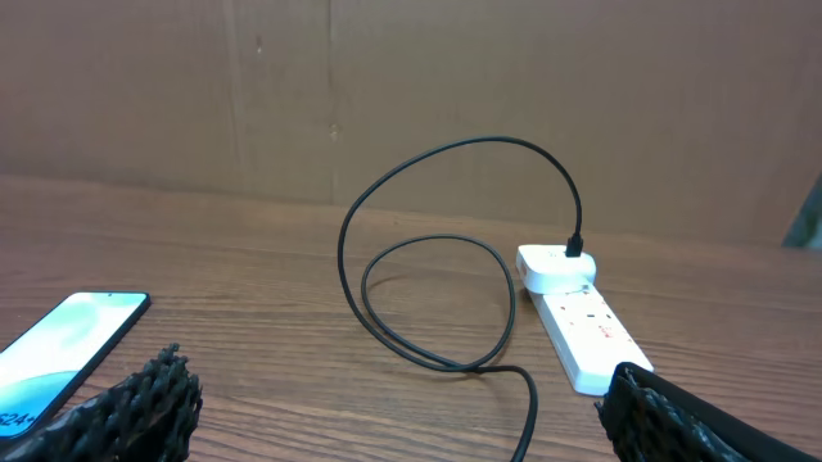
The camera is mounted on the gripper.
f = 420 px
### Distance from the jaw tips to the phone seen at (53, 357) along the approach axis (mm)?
178

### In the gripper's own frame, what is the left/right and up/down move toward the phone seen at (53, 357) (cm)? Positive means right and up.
[-27.8, -15.4]

